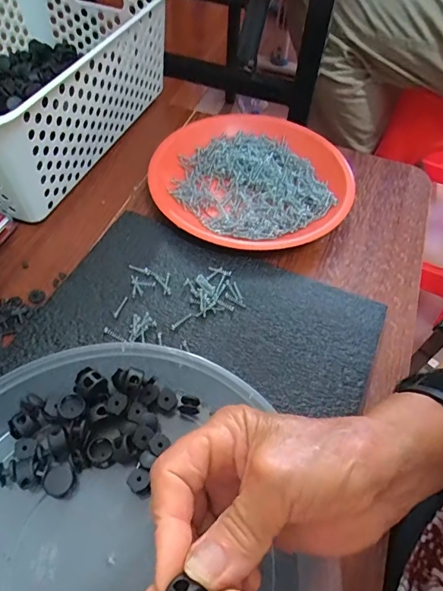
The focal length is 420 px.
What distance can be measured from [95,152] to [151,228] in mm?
114

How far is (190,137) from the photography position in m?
0.444

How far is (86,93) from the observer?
374 mm

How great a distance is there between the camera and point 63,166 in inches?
15.25

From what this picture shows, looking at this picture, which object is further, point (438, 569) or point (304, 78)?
point (304, 78)

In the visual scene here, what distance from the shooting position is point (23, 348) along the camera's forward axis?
31.2 centimetres

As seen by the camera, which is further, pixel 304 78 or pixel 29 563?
pixel 304 78

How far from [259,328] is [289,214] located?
0.128 meters

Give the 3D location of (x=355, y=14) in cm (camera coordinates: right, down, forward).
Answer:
(18.6, -39.1, 58.8)

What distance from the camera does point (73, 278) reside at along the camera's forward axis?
1.154 ft

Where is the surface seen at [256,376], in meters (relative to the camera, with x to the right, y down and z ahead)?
(0.025, 0.059, 0.306)

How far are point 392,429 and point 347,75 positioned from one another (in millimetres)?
620

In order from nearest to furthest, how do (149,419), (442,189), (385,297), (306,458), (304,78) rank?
(306,458)
(149,419)
(385,297)
(304,78)
(442,189)

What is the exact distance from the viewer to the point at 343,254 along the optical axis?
0.388 m

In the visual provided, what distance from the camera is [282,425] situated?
0.196m

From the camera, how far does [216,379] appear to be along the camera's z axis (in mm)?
269

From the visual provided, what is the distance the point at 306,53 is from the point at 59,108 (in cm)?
39.7

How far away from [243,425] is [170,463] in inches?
1.51

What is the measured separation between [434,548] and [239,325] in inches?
8.18

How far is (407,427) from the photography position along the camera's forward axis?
0.675 feet

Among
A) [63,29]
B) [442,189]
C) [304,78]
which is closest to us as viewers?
[63,29]

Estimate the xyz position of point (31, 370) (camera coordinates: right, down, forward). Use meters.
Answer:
(-0.120, 0.048, 0.267)

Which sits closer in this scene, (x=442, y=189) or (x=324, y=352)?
(x=324, y=352)
